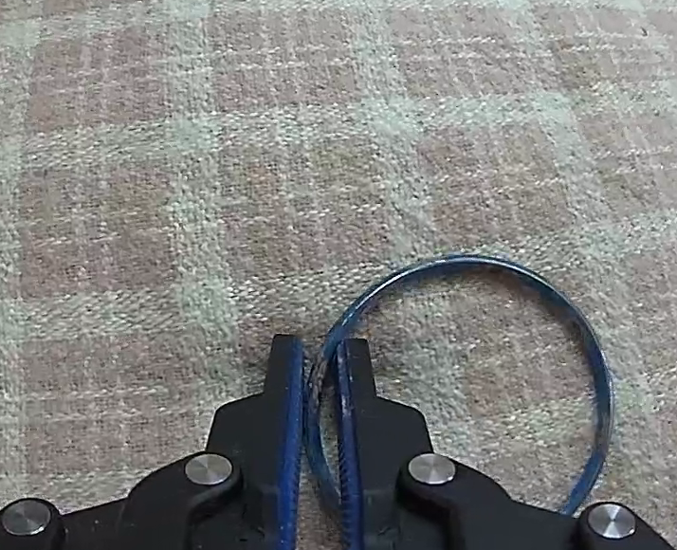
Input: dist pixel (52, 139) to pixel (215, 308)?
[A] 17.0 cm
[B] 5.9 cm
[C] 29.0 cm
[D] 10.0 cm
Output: B
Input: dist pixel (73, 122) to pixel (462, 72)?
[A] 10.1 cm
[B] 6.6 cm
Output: A
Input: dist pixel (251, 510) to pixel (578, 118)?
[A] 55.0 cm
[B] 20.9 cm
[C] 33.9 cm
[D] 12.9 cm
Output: D
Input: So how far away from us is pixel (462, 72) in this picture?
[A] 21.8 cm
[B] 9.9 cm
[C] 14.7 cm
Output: C
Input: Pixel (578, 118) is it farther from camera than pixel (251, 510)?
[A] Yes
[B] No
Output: A
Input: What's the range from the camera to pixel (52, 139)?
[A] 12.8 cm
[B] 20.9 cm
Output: A
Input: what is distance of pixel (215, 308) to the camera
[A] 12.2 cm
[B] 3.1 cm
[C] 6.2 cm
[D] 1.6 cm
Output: A
